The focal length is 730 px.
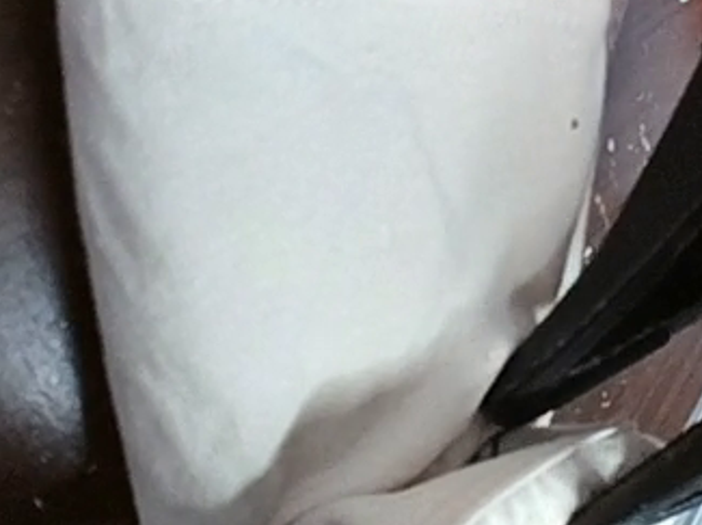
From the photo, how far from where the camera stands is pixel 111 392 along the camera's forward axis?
83 mm

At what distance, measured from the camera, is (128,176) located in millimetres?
78

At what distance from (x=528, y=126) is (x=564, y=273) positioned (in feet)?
0.121

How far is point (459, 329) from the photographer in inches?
4.98

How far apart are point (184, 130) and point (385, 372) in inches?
2.06

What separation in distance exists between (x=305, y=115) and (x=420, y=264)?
0.034m

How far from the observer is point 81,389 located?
0.082 metres

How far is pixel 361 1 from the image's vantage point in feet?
0.327

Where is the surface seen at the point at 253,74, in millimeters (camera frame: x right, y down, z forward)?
(-12, -23, 89)

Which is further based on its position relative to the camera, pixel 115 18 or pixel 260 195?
pixel 260 195

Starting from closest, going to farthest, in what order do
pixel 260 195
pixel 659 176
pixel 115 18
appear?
1. pixel 115 18
2. pixel 260 195
3. pixel 659 176

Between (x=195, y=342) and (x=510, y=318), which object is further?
(x=510, y=318)

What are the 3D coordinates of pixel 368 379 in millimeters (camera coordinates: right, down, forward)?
(3, 18, 112)

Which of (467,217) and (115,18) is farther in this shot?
(467,217)

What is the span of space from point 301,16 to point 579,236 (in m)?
0.094

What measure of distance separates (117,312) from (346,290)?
37mm

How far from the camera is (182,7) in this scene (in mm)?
79

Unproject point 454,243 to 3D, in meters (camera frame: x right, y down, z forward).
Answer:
(0.018, -0.003, 0.123)

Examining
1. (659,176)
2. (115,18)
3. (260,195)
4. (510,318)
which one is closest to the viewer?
(115,18)

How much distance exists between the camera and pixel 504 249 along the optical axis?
135mm

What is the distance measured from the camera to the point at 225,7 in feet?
0.272

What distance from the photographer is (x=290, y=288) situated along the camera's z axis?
0.099 m

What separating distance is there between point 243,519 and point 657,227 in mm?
79
